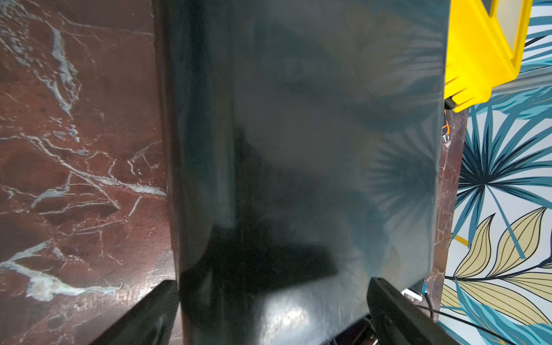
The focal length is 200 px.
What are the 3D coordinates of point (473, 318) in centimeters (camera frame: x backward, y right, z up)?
(-61.6, 59.8, -41.6)

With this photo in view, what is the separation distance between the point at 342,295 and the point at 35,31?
0.990 feet

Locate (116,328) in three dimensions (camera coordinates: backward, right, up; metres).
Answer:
(-0.063, -0.051, -0.047)

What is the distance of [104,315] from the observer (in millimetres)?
204

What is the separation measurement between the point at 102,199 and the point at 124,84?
0.361 ft

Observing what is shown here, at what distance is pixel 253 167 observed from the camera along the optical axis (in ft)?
0.279

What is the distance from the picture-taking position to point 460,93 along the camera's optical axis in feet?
0.831

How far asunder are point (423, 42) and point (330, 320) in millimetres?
179

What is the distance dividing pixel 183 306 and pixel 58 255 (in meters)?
0.195

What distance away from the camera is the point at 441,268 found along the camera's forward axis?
2.062 feet

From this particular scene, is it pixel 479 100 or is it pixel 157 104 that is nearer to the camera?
pixel 157 104

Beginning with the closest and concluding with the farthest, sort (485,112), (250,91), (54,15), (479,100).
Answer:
(250,91), (54,15), (479,100), (485,112)

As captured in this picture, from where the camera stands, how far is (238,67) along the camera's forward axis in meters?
0.080

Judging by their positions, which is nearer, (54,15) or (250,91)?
(250,91)

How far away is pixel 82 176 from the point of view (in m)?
0.187

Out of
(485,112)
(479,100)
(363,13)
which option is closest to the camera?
(363,13)

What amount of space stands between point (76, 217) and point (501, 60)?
0.454m

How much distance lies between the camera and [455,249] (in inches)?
26.29

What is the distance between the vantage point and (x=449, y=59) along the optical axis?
0.207 metres

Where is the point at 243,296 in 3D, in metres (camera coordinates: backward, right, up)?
(-0.085, -0.014, -0.049)

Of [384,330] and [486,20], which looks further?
[486,20]

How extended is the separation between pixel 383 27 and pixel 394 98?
0.040m

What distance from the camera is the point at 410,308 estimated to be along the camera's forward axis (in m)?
0.073
